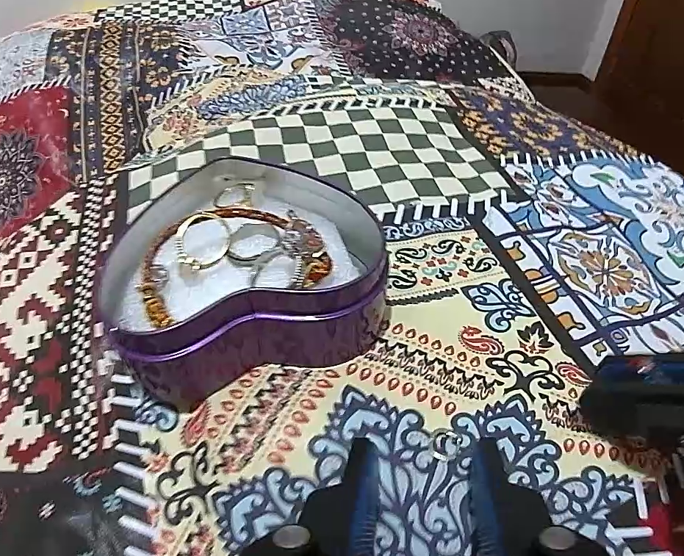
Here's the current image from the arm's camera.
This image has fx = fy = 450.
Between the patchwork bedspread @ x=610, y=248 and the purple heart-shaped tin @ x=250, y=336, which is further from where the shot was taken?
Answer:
the patchwork bedspread
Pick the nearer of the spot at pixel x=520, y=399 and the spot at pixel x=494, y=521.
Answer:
the spot at pixel x=494, y=521
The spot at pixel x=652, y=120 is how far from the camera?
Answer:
60.5 inches
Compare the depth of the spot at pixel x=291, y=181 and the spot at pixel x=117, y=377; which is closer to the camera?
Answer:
the spot at pixel x=117, y=377
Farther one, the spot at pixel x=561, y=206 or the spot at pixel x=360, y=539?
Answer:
the spot at pixel x=561, y=206
